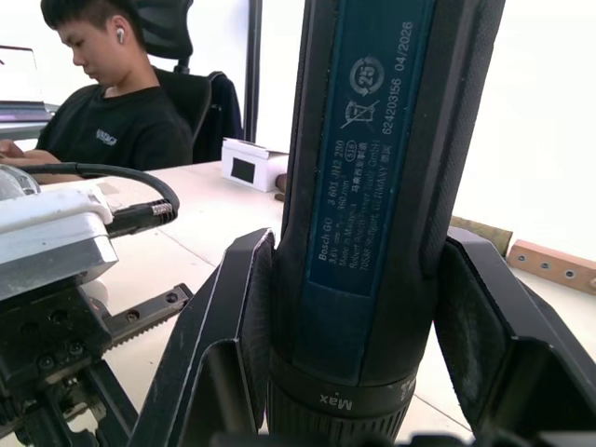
Input: Order the spot at (x=158, y=106) and the spot at (x=438, y=198) by distance to the camera: which is closest?
Output: spot at (x=438, y=198)
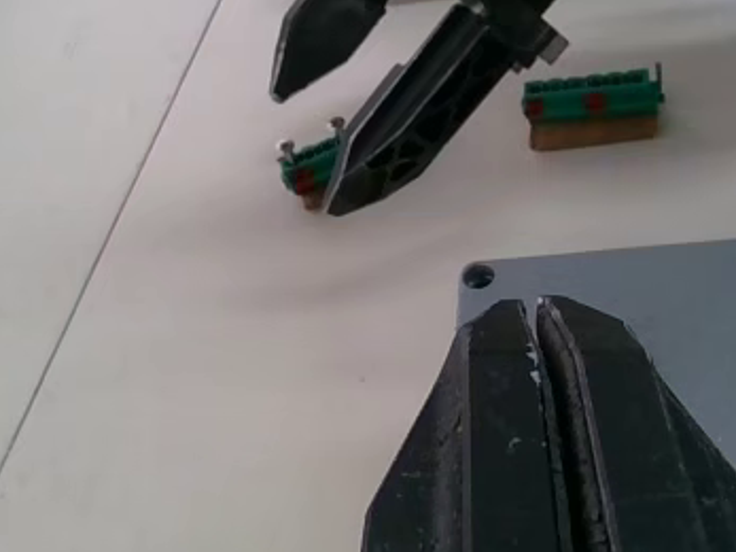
Input: Order the spot at (x=586, y=134) and the spot at (x=546, y=531) by distance to the camera: which is closest?
Output: spot at (x=546, y=531)
